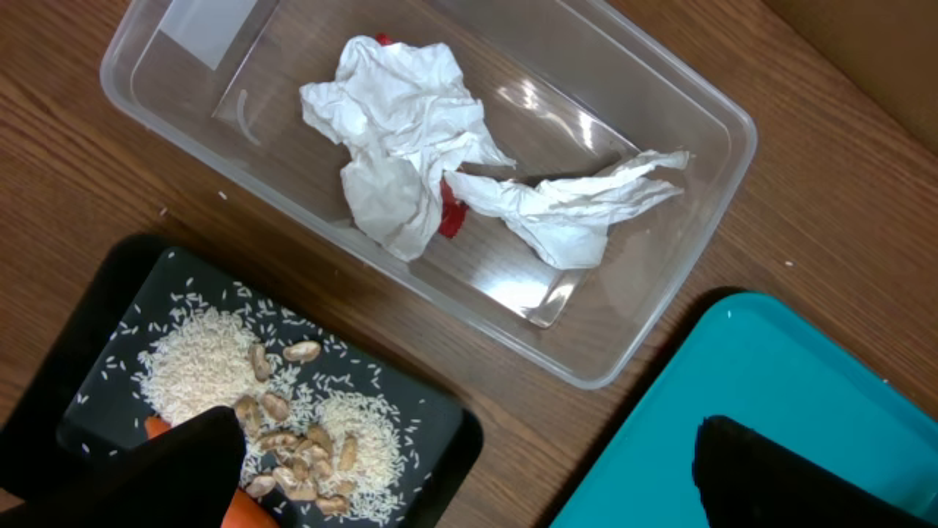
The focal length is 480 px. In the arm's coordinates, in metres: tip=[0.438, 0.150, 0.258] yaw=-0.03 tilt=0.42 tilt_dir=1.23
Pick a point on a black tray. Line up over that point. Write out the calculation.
Black tray: at (98, 431)
Going straight down, the gripper lands at: (426, 305)
Error right in the picture ≈ -0.226 m
Error up in the picture ≈ -0.098 m
Picture right, in the arm's axes = (cos(yaw), sin(yaw)) = (cos(-0.03), sin(-0.03)) = (1.000, -0.030)
Picture up, in the arm's axes = (-sin(yaw), cos(yaw)) = (0.030, 1.000)
Move = error right × picture right + error up × picture up = -0.226 × (1.000, -0.030) + (-0.098) × (0.030, 1.000) = (-0.229, -0.091) m
Target = tip + move = (0.438, 0.150) + (-0.229, -0.091) = (0.209, 0.059) m
Length of the move = √((-0.229)² + (-0.091)²) = 0.246 m
Lined up to begin with (within 0.02 m)? 0.246 ≥ 0.02, so no
